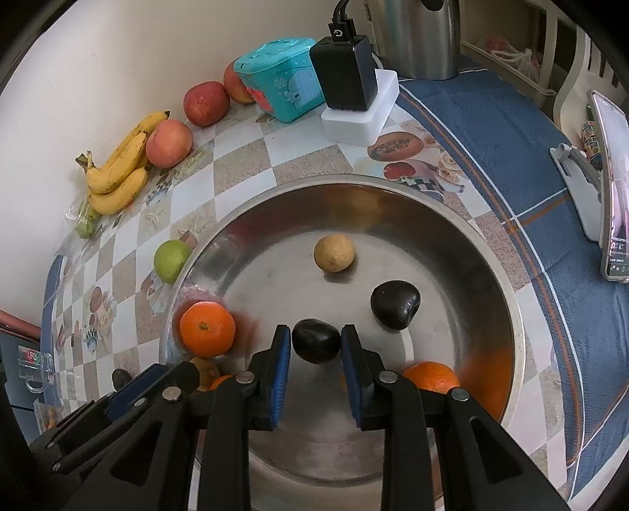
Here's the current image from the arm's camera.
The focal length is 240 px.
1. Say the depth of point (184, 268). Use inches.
roughly 6.4 in
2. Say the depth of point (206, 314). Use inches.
roughly 5.7 in
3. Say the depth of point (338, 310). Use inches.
roughly 6.1 in
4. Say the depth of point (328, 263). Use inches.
roughly 5.8 in
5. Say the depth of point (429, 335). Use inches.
roughly 5.2 in
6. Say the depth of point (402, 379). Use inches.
roughly 2.9 in
